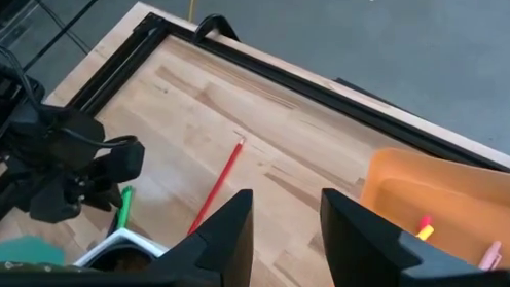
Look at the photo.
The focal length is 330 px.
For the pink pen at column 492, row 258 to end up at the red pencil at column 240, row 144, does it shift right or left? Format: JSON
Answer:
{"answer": "left"}
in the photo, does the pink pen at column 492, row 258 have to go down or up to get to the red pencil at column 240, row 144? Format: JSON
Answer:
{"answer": "up"}
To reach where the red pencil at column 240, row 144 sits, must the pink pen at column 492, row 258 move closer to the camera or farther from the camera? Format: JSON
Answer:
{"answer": "farther"}
